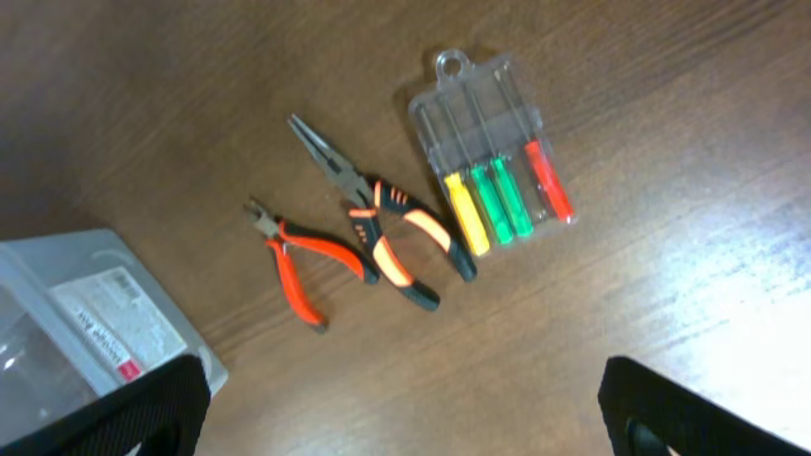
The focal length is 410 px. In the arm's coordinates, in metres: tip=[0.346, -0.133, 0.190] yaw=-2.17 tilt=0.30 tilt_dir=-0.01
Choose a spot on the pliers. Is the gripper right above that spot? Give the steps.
Pliers: at (375, 195)
Going straight down, the gripper lands at: (451, 230)
Offset right in the picture: about -0.052 m
Offset up in the picture: about 0.023 m
Picture right, in the arm's axes = (cos(yaw), sin(yaw)) = (cos(-2.17), sin(-2.17)) = (-0.564, -0.826)
Picture up, in the arm's axes = (-sin(yaw), cos(yaw)) = (0.826, -0.564)
Move = offset right * picture right + offset up * picture up = -0.052 * (-0.564, -0.826) + 0.023 * (0.826, -0.564) = (0.048, 0.030) m
Target = tip + move = (0.346, -0.133) + (0.048, 0.030) = (0.394, -0.103) m
Length of the move = sqrt(0.048^2 + 0.030^2) = 0.057 m
Lined up (within 0.02 m)? 0.057 >= 0.02, so no
